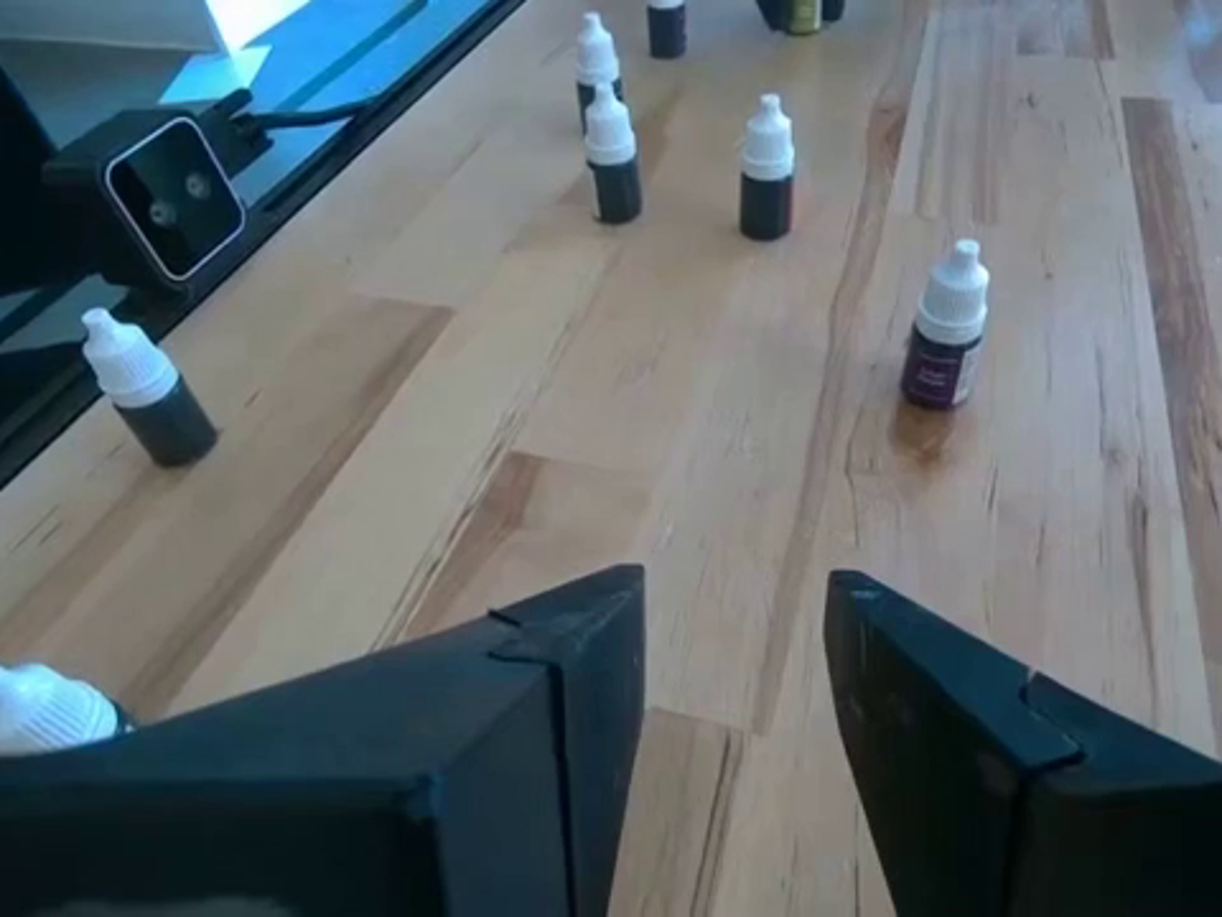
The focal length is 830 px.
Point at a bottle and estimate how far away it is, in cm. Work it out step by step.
Position in the image: (138, 380)
Endpoints: (88, 311), (198, 458)
Apparent size = √((198 − 88)² + (458 − 311)²) = 184 px
True size ≈ 4.8 cm
Distance from the camera = focal length × true size ÷ apparent size = 830 × 4.8 ÷ 184 = 21.7 cm
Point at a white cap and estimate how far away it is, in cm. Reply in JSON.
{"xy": [36, 711], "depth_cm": 14.1}
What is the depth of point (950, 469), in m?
0.222
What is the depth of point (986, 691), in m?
0.071
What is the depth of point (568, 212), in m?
0.317
